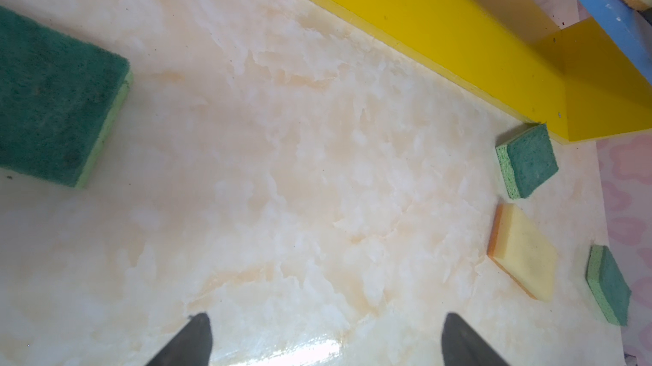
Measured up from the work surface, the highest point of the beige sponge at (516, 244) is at 2.2cm.
